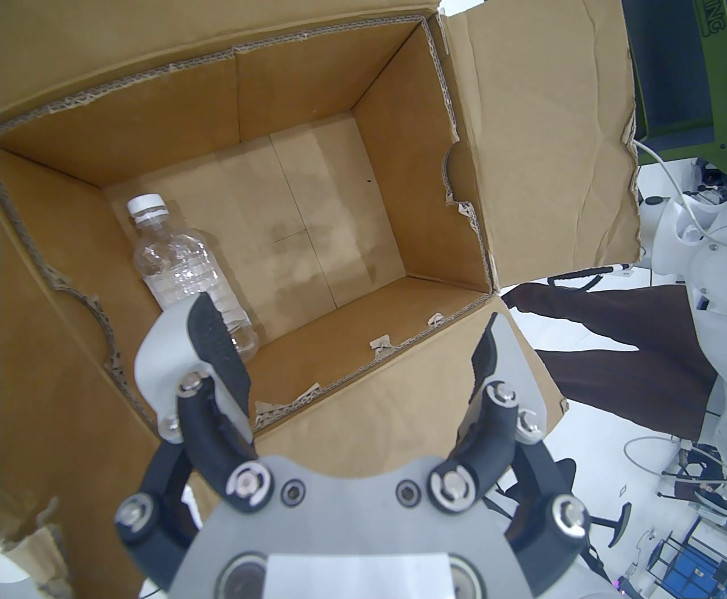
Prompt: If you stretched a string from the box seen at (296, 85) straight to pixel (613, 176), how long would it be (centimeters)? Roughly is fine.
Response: about 27 cm

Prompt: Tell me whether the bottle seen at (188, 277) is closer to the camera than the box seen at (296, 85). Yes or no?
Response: no

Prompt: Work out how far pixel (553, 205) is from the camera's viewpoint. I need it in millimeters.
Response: about 220 mm

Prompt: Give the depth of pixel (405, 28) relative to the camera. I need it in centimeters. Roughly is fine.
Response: about 19 cm

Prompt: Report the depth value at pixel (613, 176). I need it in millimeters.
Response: about 201 mm

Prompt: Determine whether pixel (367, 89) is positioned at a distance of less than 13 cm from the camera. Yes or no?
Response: no

